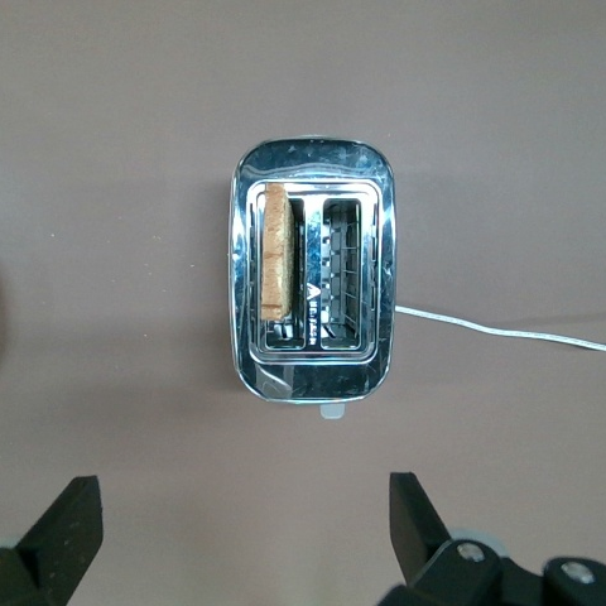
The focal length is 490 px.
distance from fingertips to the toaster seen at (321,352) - 305 millimeters
